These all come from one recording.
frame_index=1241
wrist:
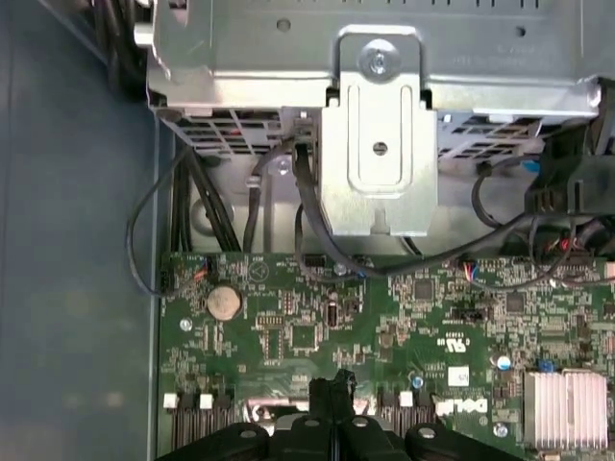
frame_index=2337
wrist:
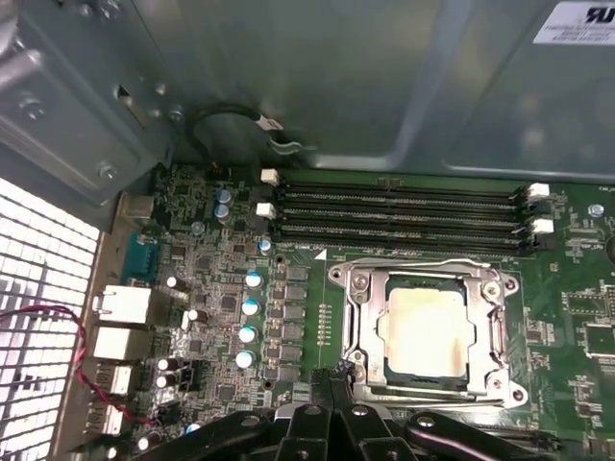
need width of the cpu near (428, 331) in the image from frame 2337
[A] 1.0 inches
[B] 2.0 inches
B
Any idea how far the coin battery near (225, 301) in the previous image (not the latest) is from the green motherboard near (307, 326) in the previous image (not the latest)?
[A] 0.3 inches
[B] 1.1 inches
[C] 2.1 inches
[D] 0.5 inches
C
